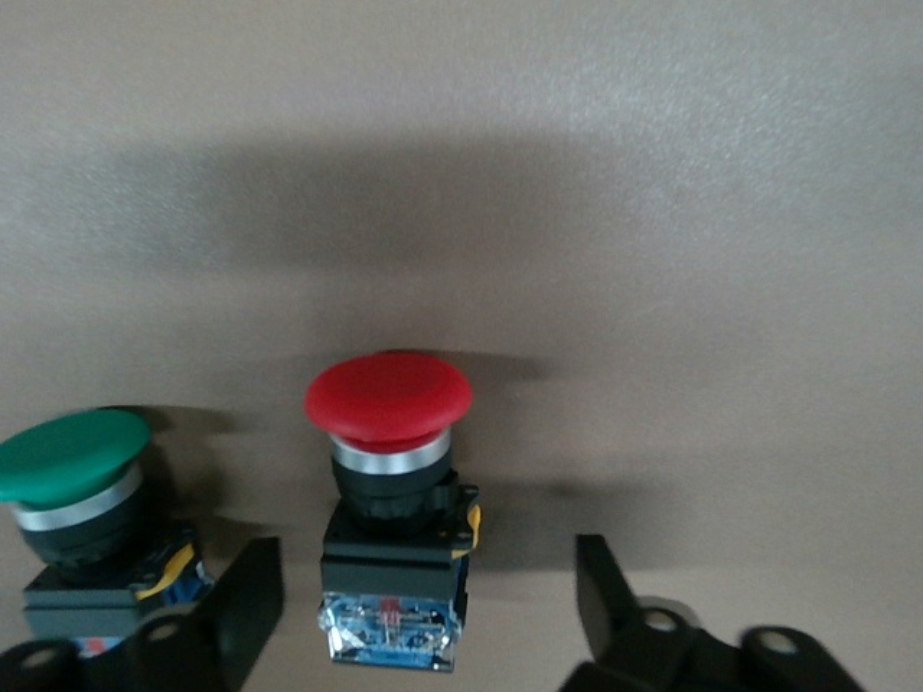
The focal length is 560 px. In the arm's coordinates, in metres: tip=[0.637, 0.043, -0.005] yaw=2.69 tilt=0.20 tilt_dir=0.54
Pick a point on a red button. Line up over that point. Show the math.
Red button: at (390, 400)
Spot straight below the gripper: (428, 551)
Error right in the image ~ -0.004 m
Error up in the image ~ 0.056 m
Image right, in the arm's axes = (cos(yaw), sin(yaw)) = (cos(2.69), sin(2.69)) = (-0.900, 0.436)
Image up, in the arm's axes = (-sin(yaw), cos(yaw)) = (-0.436, -0.900)
Move = error right * image right + error up * image up = -0.004 * (-0.900, 0.436) + 0.056 * (-0.436, -0.900) = (-0.021, -0.052) m
Target = tip + move = (0.637, 0.043) + (-0.021, -0.052) = (0.616, -0.009) m
Length of the move = sqrt((-0.021)**2 + (-0.052)**2) = 0.056 m
Lined up before the move (within 0.02 m)? 0.056 >= 0.02, so no
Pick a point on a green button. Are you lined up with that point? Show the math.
Green button: at (72, 466)
Spot straight below the gripper: (428, 551)
Error right in the image ~ -0.085 m
Error up in the image ~ 0.038 m
Image right, in the arm's axes = (cos(yaw), sin(yaw)) = (cos(2.69), sin(2.69)) = (-0.900, 0.436)
Image up, in the arm's axes = (-sin(yaw), cos(yaw)) = (-0.436, -0.900)
Move = error right * image right + error up * image up = -0.085 * (-0.900, 0.436) + 0.038 * (-0.436, -0.900) = (0.060, -0.071) m
Target = tip + move = (0.637, 0.043) + (0.060, -0.071) = (0.697, -0.028) m
Length of the move = sqrt(0.060**2 + (-0.071)**2) = 0.093 m
Lined up (within 0.02 m)? 0.093 >= 0.02, so no
